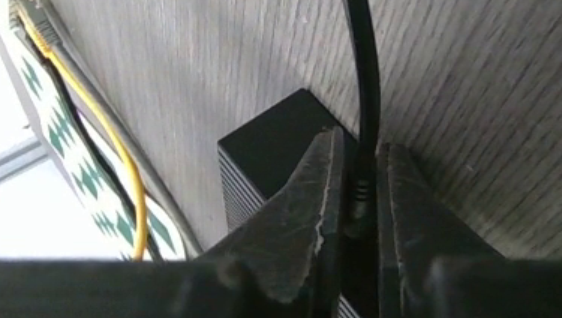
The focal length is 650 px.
Distance of the point at [309, 71] from the lens?
1: 0.072m 2: 0.165m 3: 0.109m 4: 0.249m
Answer:
2
Distance of the point at [520, 237] from the lens?
1: 0.127m 2: 0.086m 3: 0.187m
Answer:
1
Distance of the point at [14, 10] from the lens?
1: 0.396m 2: 0.219m 3: 0.121m 4: 0.067m
Answer:
1
